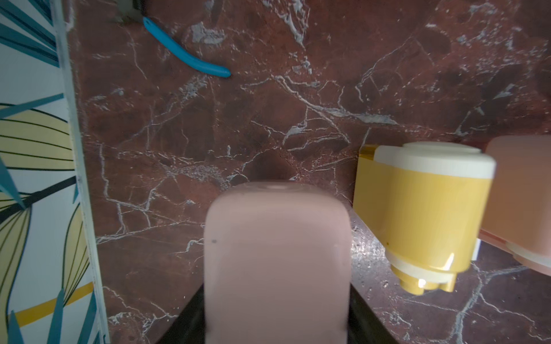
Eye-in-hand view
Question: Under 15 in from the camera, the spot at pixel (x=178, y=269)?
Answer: yes

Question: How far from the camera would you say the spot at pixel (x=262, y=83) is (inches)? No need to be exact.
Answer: 7 in

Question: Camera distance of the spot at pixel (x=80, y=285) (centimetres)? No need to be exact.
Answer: 26 cm

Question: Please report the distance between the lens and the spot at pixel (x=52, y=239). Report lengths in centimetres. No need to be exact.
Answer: 23 cm

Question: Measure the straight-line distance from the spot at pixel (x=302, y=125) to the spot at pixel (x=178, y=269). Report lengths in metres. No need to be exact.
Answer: 0.20 m

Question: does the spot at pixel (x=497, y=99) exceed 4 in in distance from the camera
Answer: yes

